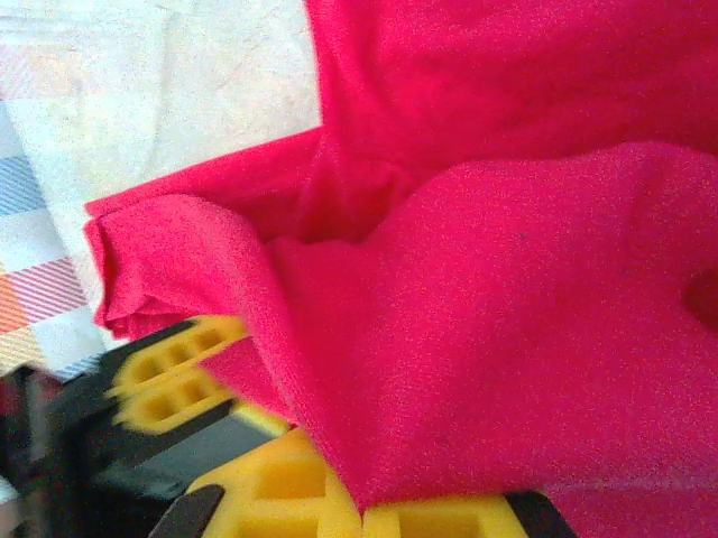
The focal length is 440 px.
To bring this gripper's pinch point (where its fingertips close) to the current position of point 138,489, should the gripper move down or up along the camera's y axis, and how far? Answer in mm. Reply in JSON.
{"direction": "down", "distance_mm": 38}

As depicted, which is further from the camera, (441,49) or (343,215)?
(343,215)

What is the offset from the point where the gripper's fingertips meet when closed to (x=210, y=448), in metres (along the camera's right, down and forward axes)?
(-0.051, 0.026, 0.057)

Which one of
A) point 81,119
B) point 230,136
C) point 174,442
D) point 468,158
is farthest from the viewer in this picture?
point 81,119

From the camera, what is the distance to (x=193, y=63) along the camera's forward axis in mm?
283

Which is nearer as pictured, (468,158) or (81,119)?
(468,158)

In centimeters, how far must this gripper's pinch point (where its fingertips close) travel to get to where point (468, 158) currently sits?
11.5

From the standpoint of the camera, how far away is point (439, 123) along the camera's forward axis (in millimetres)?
169

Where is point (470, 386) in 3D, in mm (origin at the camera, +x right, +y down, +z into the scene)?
(21, 21, 78)

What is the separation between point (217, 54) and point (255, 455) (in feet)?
0.844

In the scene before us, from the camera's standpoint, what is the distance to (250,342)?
166 mm

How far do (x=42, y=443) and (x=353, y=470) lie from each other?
13.4 cm

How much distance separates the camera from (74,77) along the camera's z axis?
42.4 cm

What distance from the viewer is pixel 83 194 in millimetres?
526

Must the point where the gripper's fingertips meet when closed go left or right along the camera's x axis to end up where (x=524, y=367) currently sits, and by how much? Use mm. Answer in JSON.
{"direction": "right", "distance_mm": 30}

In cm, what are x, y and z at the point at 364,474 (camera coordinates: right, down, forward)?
(0.2, 3.1, 6.6)

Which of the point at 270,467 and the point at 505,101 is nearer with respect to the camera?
the point at 270,467

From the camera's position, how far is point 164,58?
30.4 cm

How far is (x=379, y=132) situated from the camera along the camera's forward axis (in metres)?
0.185

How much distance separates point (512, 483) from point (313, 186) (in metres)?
0.171

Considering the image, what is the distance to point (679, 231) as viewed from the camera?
10.6cm

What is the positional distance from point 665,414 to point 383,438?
2.01 inches

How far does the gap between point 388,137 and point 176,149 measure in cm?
21.5

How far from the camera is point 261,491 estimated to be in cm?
6.7

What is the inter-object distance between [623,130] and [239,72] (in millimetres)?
205

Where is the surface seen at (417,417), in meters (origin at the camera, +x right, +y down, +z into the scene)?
(0.011, 0.025, 0.075)

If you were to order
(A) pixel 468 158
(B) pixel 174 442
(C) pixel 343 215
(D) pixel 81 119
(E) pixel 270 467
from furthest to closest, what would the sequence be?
(D) pixel 81 119
(C) pixel 343 215
(A) pixel 468 158
(B) pixel 174 442
(E) pixel 270 467
